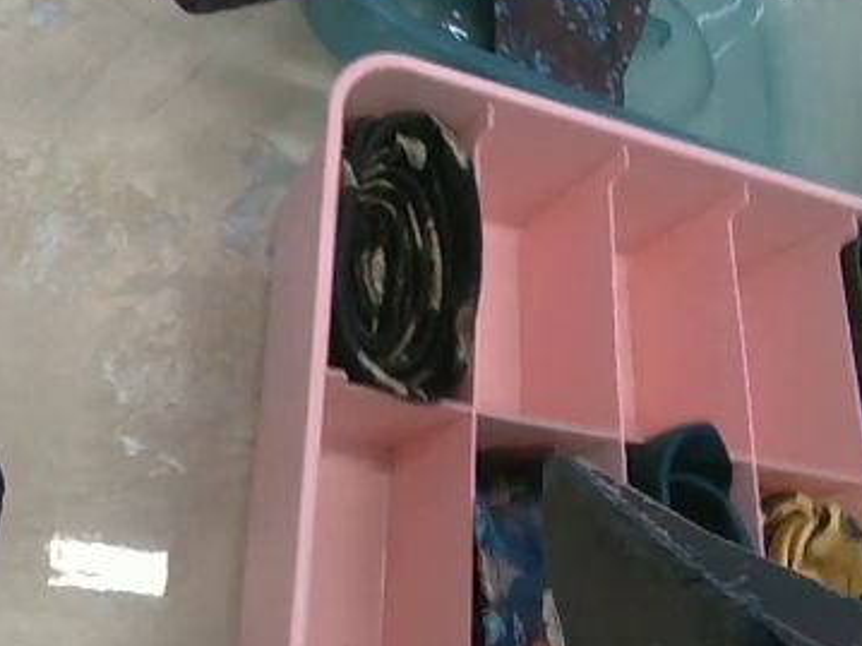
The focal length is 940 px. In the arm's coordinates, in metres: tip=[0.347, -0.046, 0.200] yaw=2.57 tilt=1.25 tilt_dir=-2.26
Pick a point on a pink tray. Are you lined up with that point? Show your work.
Pink tray: pixel (663, 274)
Where the gripper would land if lowered straight down: (107, 592)
Gap right in the picture ≈ 0.223 m
Gap up in the picture ≈ 0.135 m
Picture right, in the arm's axes = (cos(yaw), sin(yaw)) = (cos(2.57), sin(2.57)) = (-0.841, 0.541)
Picture up, in the arm's axes = (-sin(yaw), cos(yaw)) = (-0.541, -0.841)
Move = gap right × picture right + gap up × picture up = 0.223 × (-0.841, 0.541) + 0.135 × (-0.541, -0.841) = (-0.261, 0.007) m
Goal = tip + move = (0.347, -0.046) + (-0.261, 0.007) = (0.086, -0.039) m
Length of the move = √((-0.261)² + 0.007²) = 0.261 m
Lined up (within 0.02 m)? 0.261 ≥ 0.02, so no
